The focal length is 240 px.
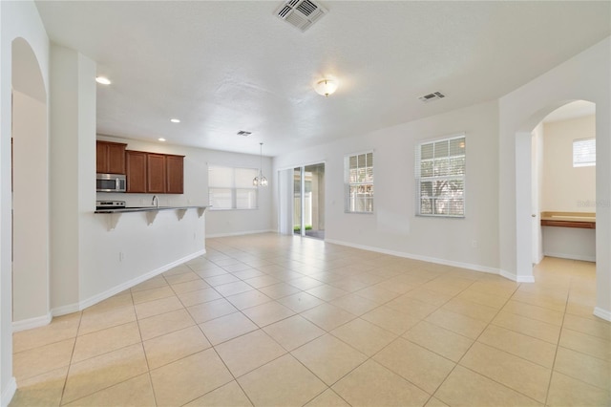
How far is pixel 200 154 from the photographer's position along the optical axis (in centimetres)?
758

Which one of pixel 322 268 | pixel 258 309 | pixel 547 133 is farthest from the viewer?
pixel 547 133

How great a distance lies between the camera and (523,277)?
11.7 ft

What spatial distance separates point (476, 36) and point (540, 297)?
3137 mm

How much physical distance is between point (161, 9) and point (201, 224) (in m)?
4.28

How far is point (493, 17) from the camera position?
2.11m

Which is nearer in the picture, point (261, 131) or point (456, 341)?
point (456, 341)

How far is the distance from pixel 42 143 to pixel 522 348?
15.5 ft

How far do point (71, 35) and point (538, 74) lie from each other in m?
5.38

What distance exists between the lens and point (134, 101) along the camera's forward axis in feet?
13.2

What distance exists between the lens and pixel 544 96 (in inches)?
122

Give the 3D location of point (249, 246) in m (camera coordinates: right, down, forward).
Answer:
(-1.50, 1.14, 6.43)

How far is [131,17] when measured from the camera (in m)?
2.15

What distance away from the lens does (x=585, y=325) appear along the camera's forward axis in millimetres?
2322

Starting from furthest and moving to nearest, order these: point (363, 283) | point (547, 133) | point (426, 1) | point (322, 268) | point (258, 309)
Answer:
point (547, 133) > point (322, 268) > point (363, 283) > point (258, 309) > point (426, 1)

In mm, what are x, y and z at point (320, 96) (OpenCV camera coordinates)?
(233, -1678, 3781)

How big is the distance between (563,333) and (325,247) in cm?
445

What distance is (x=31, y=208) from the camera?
2.30 meters

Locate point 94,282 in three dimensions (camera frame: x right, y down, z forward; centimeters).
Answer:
(-248, 93, 282)

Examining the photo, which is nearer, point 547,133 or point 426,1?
point 426,1

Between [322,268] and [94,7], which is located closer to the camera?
[94,7]

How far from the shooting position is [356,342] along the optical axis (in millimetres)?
2047

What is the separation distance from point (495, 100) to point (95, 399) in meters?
5.75
